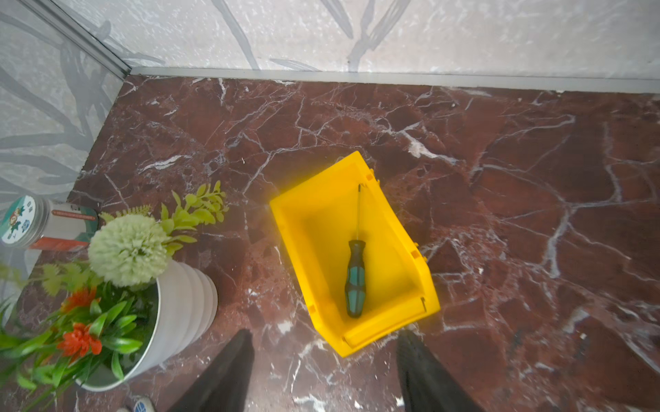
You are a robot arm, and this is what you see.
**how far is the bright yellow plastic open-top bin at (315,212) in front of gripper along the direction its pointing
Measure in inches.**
I'd say 9 in.

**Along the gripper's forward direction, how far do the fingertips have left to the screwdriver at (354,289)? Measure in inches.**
It's 6 in.

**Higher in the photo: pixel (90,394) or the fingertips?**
The fingertips are higher in the photo.

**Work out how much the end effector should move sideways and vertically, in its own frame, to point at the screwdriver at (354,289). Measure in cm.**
In the gripper's own frame, pointing the fingers straight at the screwdriver at (354,289) calls for a shift of 3 cm to the right and 12 cm down.

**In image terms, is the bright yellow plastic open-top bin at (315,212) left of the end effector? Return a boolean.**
true

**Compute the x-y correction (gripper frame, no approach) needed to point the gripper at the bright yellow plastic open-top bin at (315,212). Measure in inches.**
Move 1 in to the left and 3 in down.

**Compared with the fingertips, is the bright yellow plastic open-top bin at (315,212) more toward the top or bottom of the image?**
The bright yellow plastic open-top bin at (315,212) is closer to the top edge than the fingertips.

